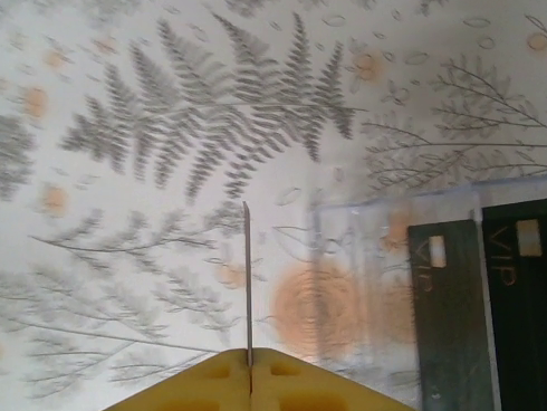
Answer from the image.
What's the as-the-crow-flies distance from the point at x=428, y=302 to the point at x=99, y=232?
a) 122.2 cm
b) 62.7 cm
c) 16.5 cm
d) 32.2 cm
c
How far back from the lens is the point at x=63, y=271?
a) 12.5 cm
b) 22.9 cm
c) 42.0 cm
b
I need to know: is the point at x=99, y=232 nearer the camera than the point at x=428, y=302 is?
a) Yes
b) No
b
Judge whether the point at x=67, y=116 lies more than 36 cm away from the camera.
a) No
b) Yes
a
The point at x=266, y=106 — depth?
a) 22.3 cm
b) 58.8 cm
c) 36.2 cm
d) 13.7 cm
a
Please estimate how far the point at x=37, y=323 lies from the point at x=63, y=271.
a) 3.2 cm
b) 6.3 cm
a
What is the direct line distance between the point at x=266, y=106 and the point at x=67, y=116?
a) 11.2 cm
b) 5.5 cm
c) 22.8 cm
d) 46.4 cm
a
